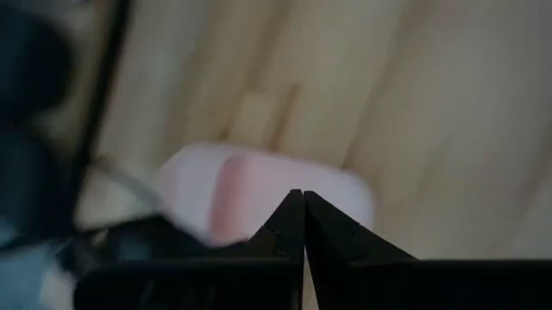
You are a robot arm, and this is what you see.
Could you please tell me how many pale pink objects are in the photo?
There is one pale pink object in the photo.
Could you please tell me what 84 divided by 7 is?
84 divided by 7 is 12.
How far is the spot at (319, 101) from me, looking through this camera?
274 millimeters
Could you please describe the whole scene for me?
This is a blurry view looking down at a light wood-coloured surface, with a smooth, rounded, pale pink object lying on it. Dark, indistinct shapes fill the left side, and black gripper parts stick up from the bottom edge.
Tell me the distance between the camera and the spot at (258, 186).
270 millimeters
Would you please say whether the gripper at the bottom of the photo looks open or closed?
The gripper looks closed, as its dark fingers appear to meet in the middle.
